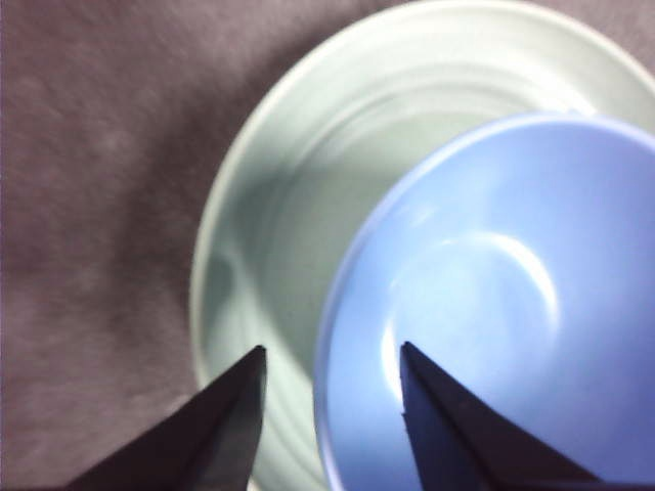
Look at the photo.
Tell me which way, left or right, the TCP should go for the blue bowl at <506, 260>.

Right.

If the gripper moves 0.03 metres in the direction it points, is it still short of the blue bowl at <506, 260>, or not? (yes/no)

Yes.

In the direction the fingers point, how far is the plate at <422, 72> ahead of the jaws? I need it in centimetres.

7.3 centimetres.

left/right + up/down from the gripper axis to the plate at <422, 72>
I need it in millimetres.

Right 30 millimetres; up 71 millimetres.

